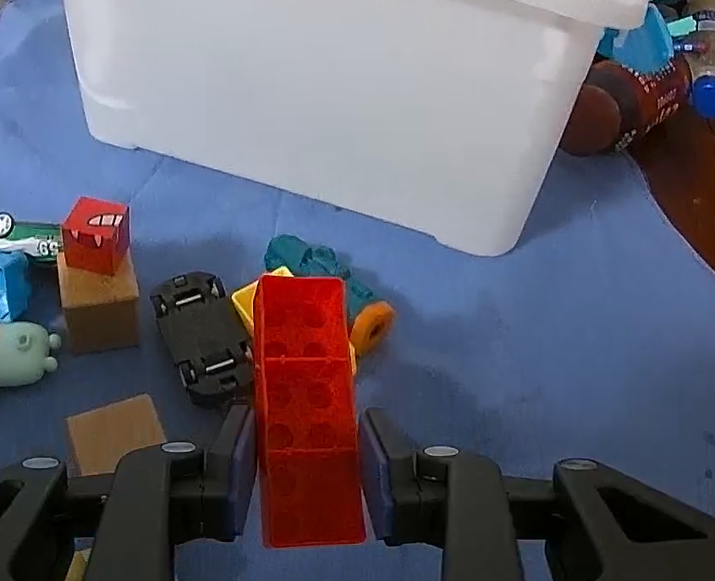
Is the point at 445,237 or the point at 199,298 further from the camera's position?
the point at 445,237

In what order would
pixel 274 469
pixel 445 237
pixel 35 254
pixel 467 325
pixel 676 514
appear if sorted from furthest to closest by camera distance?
1. pixel 445 237
2. pixel 467 325
3. pixel 35 254
4. pixel 274 469
5. pixel 676 514

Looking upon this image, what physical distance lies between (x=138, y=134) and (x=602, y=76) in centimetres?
27.1

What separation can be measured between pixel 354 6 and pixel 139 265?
5.64 inches

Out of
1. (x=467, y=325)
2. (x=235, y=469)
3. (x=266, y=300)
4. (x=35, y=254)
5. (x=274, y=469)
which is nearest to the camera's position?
(x=235, y=469)

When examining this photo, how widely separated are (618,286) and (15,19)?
0.46 metres

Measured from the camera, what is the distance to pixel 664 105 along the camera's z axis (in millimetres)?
383

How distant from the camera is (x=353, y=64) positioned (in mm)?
241

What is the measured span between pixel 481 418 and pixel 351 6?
0.16 m

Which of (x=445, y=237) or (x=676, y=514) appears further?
(x=445, y=237)

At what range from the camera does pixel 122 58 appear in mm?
272

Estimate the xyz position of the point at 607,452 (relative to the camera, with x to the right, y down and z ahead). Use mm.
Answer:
(101, 65, 233)

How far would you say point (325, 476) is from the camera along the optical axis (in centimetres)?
13.7

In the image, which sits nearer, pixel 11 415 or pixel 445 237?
pixel 11 415

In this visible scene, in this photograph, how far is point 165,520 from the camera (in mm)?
74

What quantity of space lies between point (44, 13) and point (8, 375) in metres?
0.34

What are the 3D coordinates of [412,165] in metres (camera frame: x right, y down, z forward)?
(0.024, -0.054, 0.269)

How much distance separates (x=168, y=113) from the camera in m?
0.29

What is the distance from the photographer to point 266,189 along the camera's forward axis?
12.12 inches

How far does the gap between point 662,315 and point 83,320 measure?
0.26 metres

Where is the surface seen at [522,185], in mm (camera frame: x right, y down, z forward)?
(71, -44, 261)

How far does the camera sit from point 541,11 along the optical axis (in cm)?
20.0

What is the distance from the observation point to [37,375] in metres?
0.21
